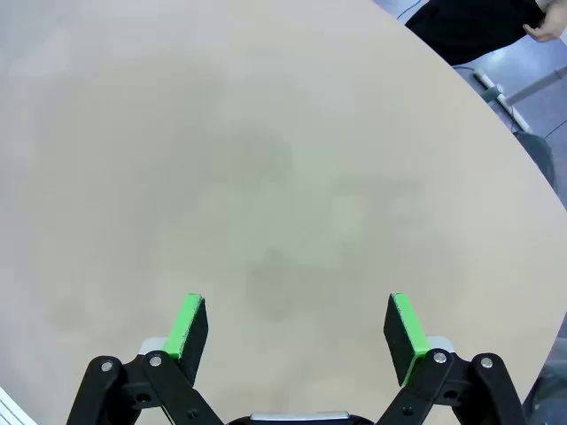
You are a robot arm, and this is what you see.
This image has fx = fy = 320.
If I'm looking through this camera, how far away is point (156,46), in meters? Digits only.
0.265
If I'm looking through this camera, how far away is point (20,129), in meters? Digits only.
0.232
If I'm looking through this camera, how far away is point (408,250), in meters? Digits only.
0.283
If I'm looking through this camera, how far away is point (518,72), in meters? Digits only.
1.543
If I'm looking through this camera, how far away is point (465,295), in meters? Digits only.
0.290
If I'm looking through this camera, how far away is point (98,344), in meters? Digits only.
0.227
